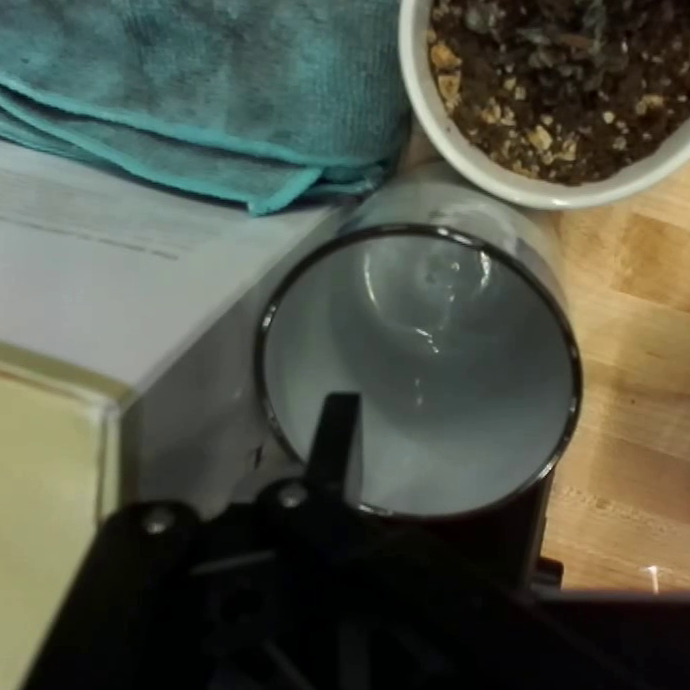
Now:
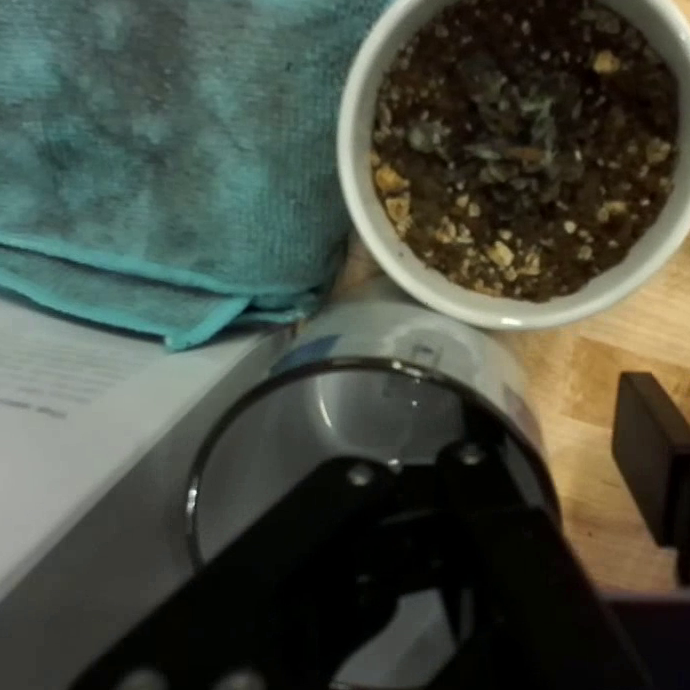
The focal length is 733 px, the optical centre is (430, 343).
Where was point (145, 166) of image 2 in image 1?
[224, 41]
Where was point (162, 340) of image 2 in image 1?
[245, 206]
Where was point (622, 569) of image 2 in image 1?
[661, 434]
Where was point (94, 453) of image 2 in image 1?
[207, 286]
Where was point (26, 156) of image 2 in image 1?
[114, 32]
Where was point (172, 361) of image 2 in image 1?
[255, 224]
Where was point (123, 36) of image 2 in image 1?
out of view
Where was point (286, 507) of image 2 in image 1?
on the gripper
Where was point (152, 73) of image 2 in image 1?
out of view
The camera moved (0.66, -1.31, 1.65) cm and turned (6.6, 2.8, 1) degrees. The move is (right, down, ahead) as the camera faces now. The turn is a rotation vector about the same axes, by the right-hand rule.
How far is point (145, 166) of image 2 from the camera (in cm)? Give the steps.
Same point in image 1: (224, 41)
Lens distortion: small
Without the rotation = (224, 41) rotated by (-6.6, -2.8, -1) degrees = (189, 136)
Shift in x = 189 - 145 = 44 px
Pixels from centre = 189 - 430 = -241 px
Depth = (focal length * move right - pixels from centre * move ahead) / shift = (733 * 0.66 - (-241) * 1.65) / 44 = (483.78 - (-397.65)) / 44 = 881.43 / 44 = 20.0 cm
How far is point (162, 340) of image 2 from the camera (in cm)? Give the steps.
Same point in image 1: (245, 206)
Lens distortion: small
Without the rotation = (245, 206) rotated by (-6.6, -2.8, -1) degrees = (208, 294)
Shift in x = 208 - 162 = 46 px
Pixels from centre = 208 - 430 = -222 px
Depth = (focal length * move right - pixels from centre * move ahead) / shift = (733 * 0.66 - (-222) * 1.65) / 46 = (483.78 - (-366.3)) / 46 = 850.08 / 46 = 18.5 cm
